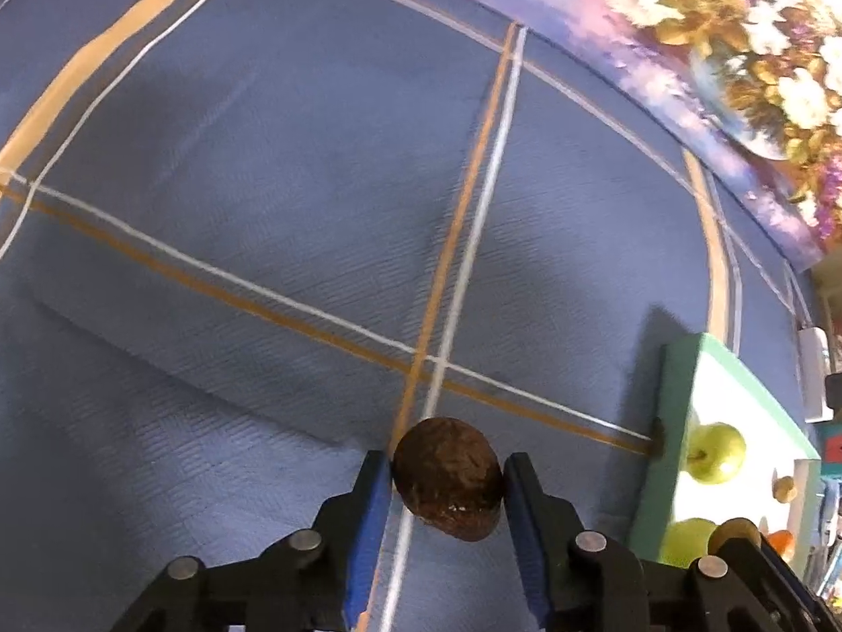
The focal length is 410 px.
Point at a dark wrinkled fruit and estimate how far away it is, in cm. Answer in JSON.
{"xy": [444, 467], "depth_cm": 11.0}
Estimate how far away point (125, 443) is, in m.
0.107
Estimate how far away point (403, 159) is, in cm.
17.4
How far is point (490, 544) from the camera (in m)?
0.155
